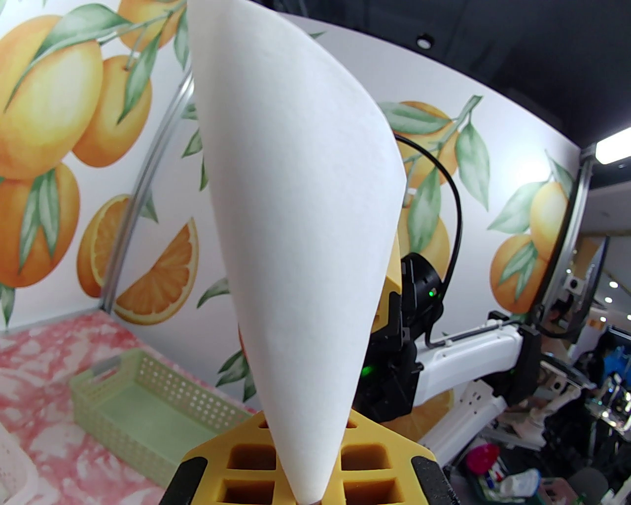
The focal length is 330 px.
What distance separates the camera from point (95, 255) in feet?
2.31

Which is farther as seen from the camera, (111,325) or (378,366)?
(111,325)

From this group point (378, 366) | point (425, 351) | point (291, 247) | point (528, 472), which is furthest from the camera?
point (528, 472)

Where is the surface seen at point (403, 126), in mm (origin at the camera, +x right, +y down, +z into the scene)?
(213, -284, 680)

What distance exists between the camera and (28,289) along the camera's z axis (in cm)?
50.1

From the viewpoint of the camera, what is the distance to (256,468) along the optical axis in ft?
0.23

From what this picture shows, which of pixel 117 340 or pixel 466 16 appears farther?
pixel 466 16

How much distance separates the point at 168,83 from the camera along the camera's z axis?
676 millimetres

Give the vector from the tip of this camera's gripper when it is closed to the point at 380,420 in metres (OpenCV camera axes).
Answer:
(0.074, 0.112, 0.188)

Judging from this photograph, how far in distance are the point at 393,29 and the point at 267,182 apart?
4021 mm

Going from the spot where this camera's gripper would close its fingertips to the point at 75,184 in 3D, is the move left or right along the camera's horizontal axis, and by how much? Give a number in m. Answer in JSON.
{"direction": "left", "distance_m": 0.478}

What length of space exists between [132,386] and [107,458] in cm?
20.5

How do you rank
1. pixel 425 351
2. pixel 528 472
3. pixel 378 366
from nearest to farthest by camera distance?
pixel 378 366, pixel 425 351, pixel 528 472

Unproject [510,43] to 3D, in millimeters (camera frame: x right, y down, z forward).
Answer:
(1952, -2019, 2179)

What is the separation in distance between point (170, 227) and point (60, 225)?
28.9 centimetres

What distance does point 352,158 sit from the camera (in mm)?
52

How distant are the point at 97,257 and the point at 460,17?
3433 mm

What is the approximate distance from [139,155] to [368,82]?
0.58 m

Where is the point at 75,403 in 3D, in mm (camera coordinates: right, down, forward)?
(-345, 222, 359)

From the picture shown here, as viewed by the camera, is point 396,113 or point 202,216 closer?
point 396,113

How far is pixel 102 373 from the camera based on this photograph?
44.5cm

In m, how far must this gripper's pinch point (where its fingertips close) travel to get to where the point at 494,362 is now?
0.35

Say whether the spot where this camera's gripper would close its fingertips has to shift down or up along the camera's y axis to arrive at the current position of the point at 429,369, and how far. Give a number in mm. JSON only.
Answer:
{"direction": "down", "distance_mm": 70}

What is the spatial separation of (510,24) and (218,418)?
11.243 feet

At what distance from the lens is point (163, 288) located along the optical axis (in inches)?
30.73

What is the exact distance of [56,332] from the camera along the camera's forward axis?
546mm

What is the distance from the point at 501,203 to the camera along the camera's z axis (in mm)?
650
